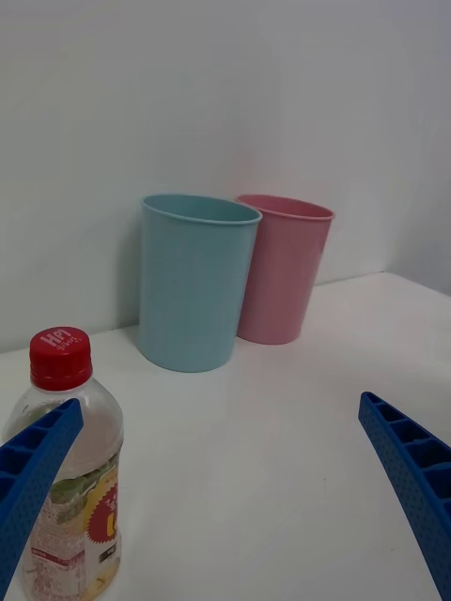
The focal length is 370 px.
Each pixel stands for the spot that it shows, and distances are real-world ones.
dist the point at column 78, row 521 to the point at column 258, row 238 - 0.442m
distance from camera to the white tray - Not found
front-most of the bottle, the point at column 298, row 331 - The bottle
